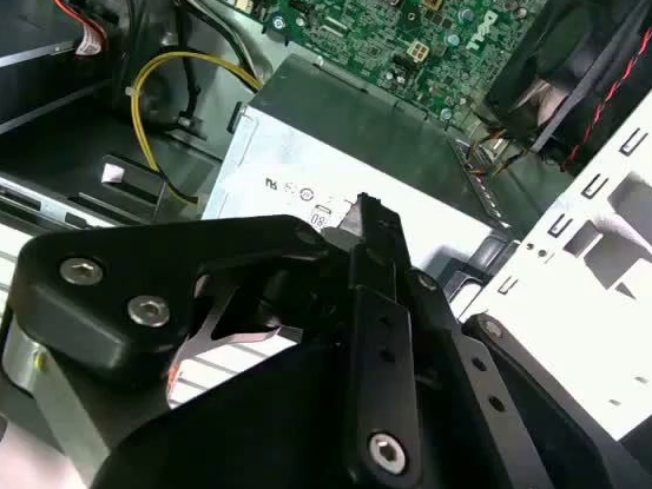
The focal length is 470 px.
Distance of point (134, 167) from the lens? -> 22.7cm.
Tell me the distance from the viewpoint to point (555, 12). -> 24.4cm.
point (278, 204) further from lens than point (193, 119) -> No.
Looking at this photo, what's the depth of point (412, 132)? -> 30.8cm.
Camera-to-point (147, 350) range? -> 7.1cm.
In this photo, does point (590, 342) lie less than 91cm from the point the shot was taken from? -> Yes.
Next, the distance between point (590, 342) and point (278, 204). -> 38.7cm.
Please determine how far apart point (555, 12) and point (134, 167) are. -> 23.0cm.
